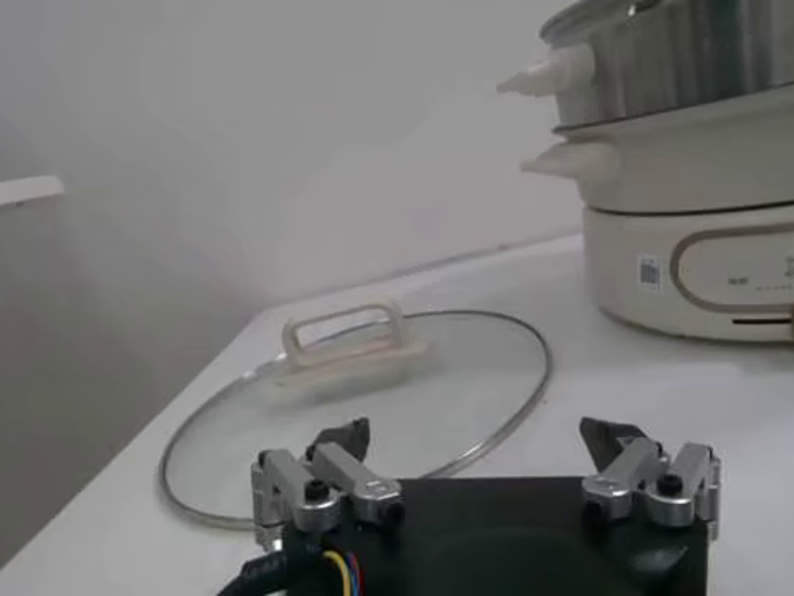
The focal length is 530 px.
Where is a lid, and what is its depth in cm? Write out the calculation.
Location: (438, 373)
Endpoints: (164, 454), (549, 350)
Apparent span = sqrt((549 - 164)^2 + (454 - 350)^2) = 399 px
True span: about 29.3 cm
Depth = focal length * true span / apparent span = 530 * 29.3 / 399 = 38.9 cm
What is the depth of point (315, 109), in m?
0.677
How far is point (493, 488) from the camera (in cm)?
16.4
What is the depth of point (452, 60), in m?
0.659
